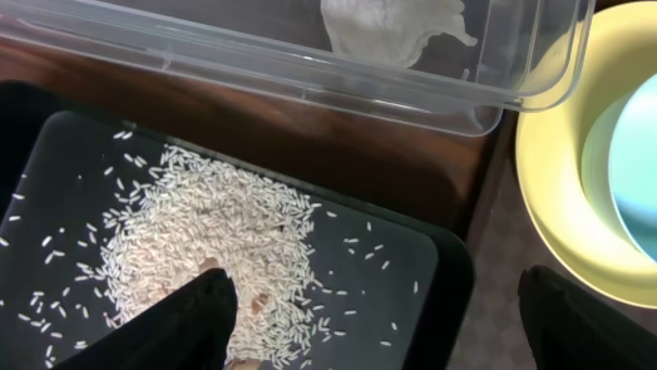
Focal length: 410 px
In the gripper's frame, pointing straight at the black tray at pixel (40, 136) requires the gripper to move down.
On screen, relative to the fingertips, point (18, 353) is lower.
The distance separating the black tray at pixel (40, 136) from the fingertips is 24.4 cm.
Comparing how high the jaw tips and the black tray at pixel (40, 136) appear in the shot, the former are lower.
